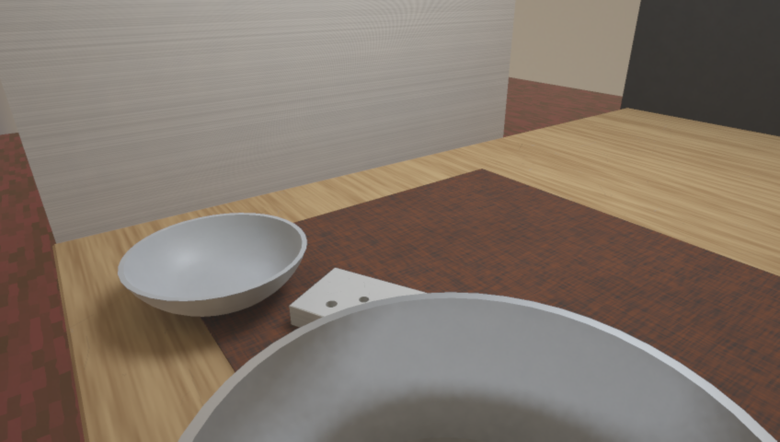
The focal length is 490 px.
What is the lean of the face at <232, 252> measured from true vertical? 55 degrees
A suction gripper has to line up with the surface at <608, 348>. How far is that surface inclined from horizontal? 87 degrees
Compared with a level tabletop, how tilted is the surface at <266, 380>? 87 degrees
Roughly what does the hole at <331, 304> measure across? 7mm
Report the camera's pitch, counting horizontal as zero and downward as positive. 25 degrees
